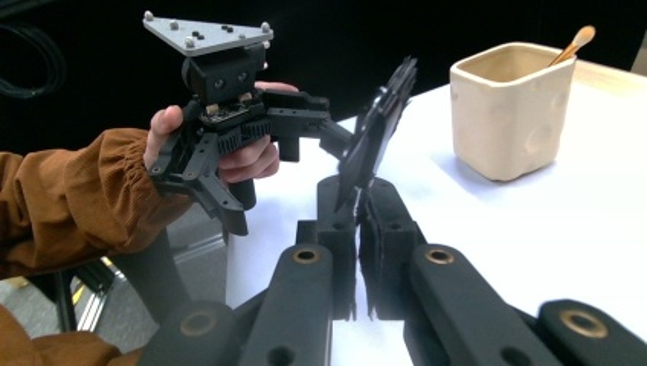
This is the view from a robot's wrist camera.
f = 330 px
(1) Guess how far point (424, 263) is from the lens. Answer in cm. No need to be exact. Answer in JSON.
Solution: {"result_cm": 7}
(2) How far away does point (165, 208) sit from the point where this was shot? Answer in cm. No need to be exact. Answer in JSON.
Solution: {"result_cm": 32}
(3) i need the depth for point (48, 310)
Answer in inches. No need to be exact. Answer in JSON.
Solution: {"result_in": 52}
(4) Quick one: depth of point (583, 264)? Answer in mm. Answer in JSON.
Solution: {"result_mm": 248}
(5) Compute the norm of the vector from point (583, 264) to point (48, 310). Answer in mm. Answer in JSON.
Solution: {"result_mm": 1748}
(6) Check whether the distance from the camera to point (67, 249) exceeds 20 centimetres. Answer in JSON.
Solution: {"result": true}
